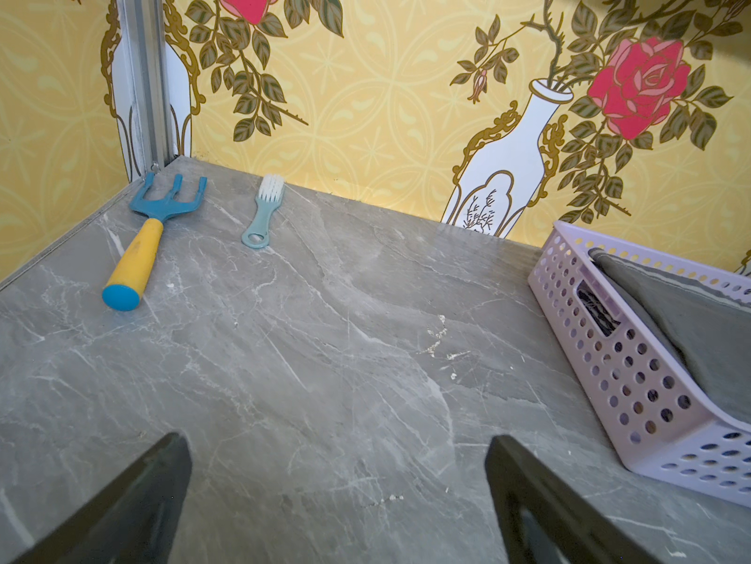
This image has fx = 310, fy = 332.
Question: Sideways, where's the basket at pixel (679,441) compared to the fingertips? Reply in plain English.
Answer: Laterally, the basket lies away from the gripper tips by 0.230 metres right.

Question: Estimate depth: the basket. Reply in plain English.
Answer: The z-distance from the camera to the basket is 0.208 metres.

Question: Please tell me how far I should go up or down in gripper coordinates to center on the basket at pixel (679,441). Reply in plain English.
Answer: The up/down move of the end effector in its own frame that lines it up with the basket at pixel (679,441) is 0.099 metres down.

